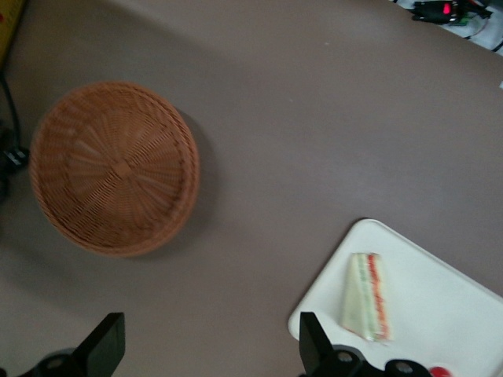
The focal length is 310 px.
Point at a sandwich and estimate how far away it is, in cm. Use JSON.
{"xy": [366, 298], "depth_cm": 54.2}
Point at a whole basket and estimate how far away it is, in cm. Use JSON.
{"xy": [114, 168], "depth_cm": 53.4}
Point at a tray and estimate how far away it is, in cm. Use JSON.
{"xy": [439, 291], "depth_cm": 53.9}
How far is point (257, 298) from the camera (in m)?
0.560
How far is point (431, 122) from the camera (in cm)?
51.6
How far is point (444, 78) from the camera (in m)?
0.508
